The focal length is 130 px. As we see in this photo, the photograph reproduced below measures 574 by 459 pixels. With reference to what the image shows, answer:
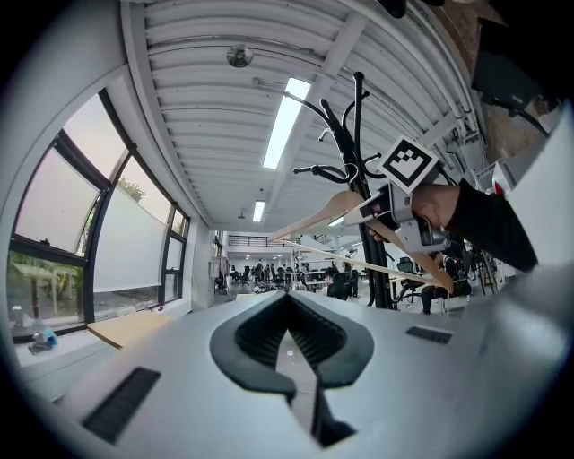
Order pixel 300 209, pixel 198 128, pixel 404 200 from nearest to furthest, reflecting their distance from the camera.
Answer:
1. pixel 404 200
2. pixel 198 128
3. pixel 300 209

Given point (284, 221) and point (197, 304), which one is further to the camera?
point (284, 221)

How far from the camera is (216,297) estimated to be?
404.4 centimetres

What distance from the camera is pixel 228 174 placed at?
94.40 inches

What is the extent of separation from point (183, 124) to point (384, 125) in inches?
110.10

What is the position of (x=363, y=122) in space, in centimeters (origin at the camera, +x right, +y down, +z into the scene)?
(107.0, -147.5, 145.7)

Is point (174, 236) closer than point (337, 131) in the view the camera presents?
No

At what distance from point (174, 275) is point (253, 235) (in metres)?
2.843

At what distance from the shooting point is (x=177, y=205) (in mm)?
2647

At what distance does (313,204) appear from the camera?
154.63 inches

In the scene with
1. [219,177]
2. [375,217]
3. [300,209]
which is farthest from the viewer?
[300,209]

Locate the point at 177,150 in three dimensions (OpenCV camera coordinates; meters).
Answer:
(-1.754, -1.244, 1.635)

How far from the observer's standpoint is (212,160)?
6.530 feet

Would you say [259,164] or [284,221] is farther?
[284,221]

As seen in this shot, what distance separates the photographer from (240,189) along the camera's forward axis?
9.645 feet

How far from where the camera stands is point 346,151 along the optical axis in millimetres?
332

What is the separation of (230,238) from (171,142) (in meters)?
3.786

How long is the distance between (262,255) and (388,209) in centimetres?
513.1

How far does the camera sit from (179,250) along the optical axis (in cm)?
305.6

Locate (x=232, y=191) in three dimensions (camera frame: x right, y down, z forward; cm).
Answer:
(-125.8, -84.7, 296.4)

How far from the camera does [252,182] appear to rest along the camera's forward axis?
107.15 inches

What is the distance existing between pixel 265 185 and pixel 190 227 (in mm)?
2556

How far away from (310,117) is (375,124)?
1.038 metres
